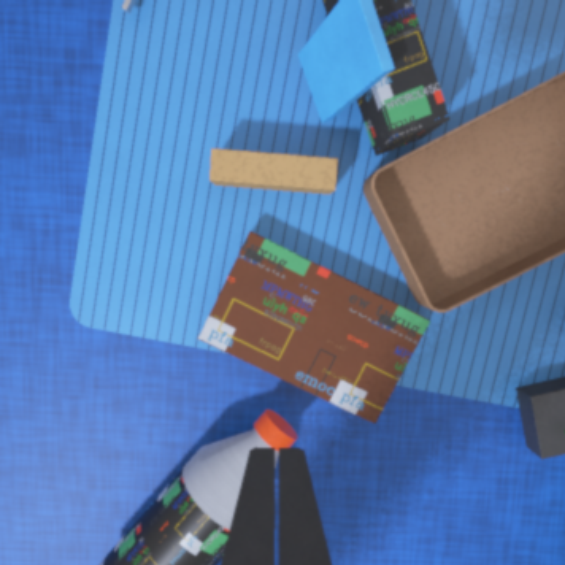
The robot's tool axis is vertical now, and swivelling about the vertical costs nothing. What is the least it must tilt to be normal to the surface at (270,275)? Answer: Approximately 0°
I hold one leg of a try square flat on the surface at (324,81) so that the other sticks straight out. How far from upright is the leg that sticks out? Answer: Approximately 70°
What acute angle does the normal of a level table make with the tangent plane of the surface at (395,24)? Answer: Approximately 90°
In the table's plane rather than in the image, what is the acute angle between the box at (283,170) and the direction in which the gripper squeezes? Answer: Approximately 4°
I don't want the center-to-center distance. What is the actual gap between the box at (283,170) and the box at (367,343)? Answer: Approximately 3.1 cm
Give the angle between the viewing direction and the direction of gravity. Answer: Approximately 5°
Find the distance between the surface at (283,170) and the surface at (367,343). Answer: Approximately 13.6 cm
